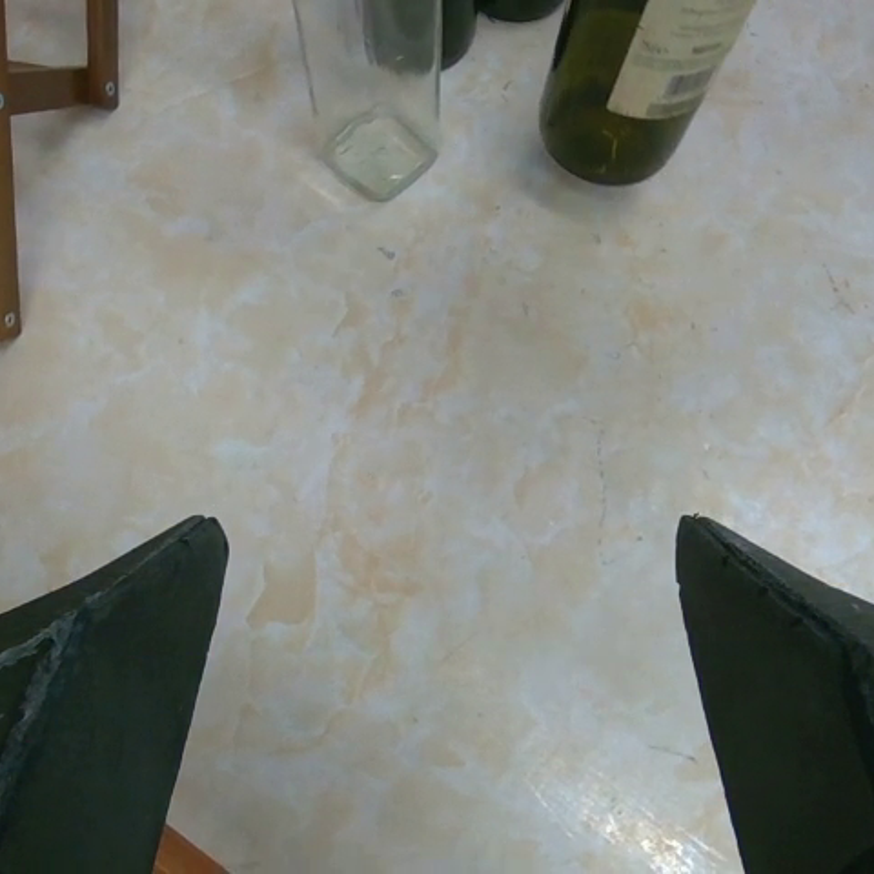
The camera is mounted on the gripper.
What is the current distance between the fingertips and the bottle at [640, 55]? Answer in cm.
26.7

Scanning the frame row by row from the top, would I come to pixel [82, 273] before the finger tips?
yes

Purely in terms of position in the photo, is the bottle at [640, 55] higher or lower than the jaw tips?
higher

